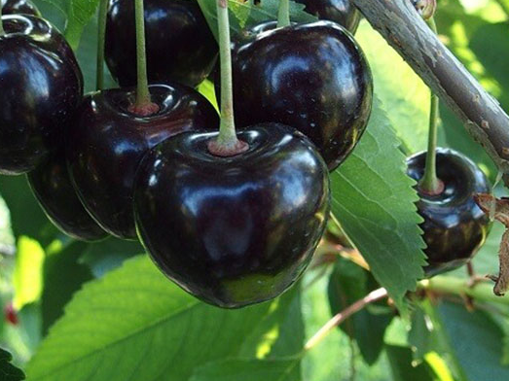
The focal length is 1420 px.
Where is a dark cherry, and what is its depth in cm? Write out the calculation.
Pixel: (234, 212)
Opposite edges: (139, 229), (328, 197)
Size in pixels = √((328 - 139)² + (229 - 197)²) = 192 px
Real size ≈ 2.4 cm
Distance from the camera = focal length · real size / size in pixels = 1420 · 2.4 / 192 = 17.8 cm
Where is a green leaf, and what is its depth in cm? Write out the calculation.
Pixel: (381, 207)
Opposite edges: (376, 98), (403, 310)
Size in pixels = √((403 - 376)² + (310 - 98)²) = 214 px
Real size ≈ 3.2 cm
Distance from the camera = focal length · real size / size in pixels = 1420 · 3.2 / 214 = 21.2 cm
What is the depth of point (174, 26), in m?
0.214
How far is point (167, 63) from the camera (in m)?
0.215
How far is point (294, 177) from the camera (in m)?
0.179
